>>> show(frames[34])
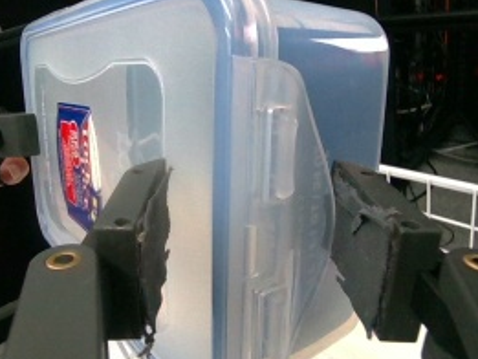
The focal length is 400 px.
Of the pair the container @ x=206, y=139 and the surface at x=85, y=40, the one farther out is the surface at x=85, y=40.
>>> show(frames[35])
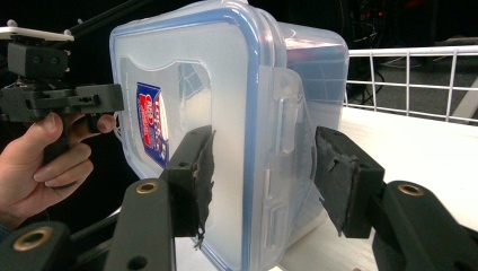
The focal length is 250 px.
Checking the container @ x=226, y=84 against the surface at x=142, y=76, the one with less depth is the container @ x=226, y=84.
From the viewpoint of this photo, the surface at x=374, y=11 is 169.6 centimeters away.
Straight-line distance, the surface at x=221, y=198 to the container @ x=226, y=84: 5.2 centimeters.
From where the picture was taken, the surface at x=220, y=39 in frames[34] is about 8.1 centimeters away.
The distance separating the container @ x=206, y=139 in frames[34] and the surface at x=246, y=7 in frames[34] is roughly 3.0 centimeters.
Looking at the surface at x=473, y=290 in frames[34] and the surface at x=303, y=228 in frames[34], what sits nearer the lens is the surface at x=473, y=290 in frames[34].
